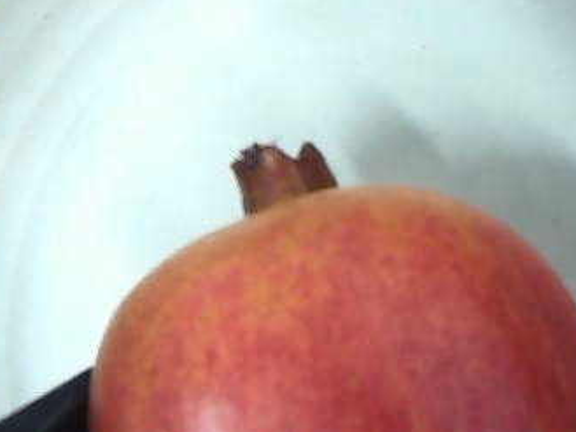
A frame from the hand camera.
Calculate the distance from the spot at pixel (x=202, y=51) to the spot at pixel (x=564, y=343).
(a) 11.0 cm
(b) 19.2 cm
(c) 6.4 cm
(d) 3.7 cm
a
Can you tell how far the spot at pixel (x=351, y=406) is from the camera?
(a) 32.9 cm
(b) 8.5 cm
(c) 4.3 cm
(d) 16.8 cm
b
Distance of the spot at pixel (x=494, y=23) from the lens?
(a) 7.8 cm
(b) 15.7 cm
b
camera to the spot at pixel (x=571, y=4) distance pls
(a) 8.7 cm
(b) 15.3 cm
b
